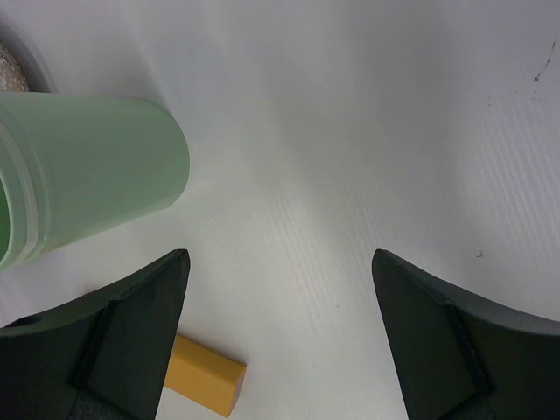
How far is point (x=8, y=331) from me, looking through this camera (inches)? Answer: It's about 2.6 inches away.
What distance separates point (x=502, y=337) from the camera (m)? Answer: Roughly 0.063 metres.
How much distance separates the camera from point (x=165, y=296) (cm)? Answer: 12.2 centimetres, roughly.
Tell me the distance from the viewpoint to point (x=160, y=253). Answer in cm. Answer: Depth: 34.1 centimetres.
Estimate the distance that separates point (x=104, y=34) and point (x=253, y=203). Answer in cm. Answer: Around 19.9 centimetres.
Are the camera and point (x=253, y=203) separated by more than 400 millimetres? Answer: No
